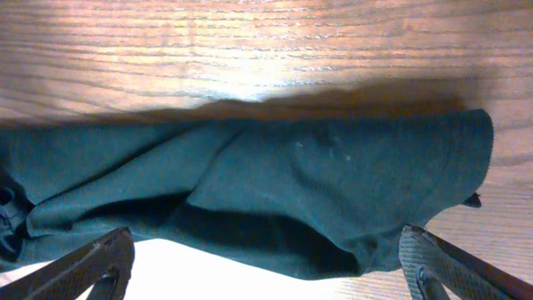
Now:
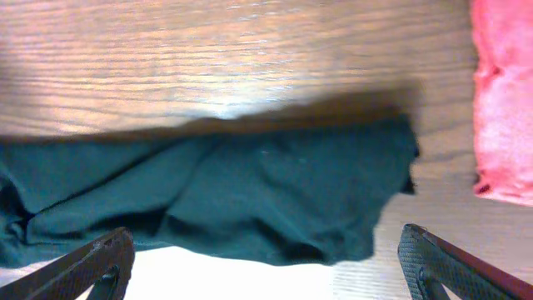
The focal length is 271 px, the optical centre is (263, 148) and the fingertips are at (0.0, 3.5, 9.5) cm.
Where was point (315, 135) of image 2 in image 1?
[365, 128]
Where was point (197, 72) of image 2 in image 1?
[219, 45]
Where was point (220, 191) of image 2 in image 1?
[242, 188]
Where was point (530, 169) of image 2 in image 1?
out of view
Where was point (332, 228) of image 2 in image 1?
[368, 236]
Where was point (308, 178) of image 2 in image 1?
[351, 180]
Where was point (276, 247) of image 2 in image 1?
[301, 252]
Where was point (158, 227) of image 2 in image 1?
[168, 223]
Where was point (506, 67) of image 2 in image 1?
out of view
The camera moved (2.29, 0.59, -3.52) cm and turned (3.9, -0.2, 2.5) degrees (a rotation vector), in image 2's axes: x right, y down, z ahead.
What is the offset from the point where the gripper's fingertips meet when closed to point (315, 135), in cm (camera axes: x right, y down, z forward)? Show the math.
In image 1: (365, 128)
Lens distortion: small
Corrected for the turn = (365, 128) rotated by (-3.9, 0.2, -2.5) degrees = (365, 142)
Shift in x = 365 - 315 = 50 px
Pixels from centre = 365 - 263 = 102 px
Depth = (focal length × move right - pixels from centre × move ahead) / shift = (271 × 2.29 - 102 × (-3.52)) / 50 = (620.59 - (-359.04)) / 50 = 979.63 / 50 = 19.6 cm
Right of the camera = (x - centre x) × depth / focal length = (315 - 263) × 19.6 / 271 = 3.8 cm
Down from the camera = (y - centre y) × depth / focal length = (135 - 148) × 19.6 / 271 = -0.9 cm
From the fingertips = (right, down, depth) - fingertips = (3.8, -0.9, 19.6) - (0.0, 3.5, 9.5) = (3.8, -4.4, 10.1) cm
Is that point where the fingertips would close? no
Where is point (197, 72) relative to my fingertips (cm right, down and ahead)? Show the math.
In image 1: (219, 45)
Lens distortion: small
Corrected for the turn = (219, 45) rotated by (-3.9, 0.2, -2.5) degrees = (217, 68)
Shift in x = 217 - 197 = 20 px
Pixels from centre = 217 - 263 = -46 px
Depth = (focal length × move right - pixels from centre × move ahead) / shift = (271 × 2.29 - (-46) × (-3.52)) / 20 = (620.59 - 161.92) / 20 = 458.67 / 20 = 22.9 cm
Right of the camera = (x - centre x) × depth / focal length = (197 - 263) × 22.9 / 271 = -5.6 cm
Down from the camera = (y - centre y) × depth / focal length = (72 - 148) × 22.9 / 271 = -6.4 cm
From the fingertips = (right, down, depth) - fingertips = (-5.6, -6.4, 22.9) - (0.0, 3.5, 9.5) = (-5.6, -9.9, 13.4) cm
Is that point where the fingertips would close? no
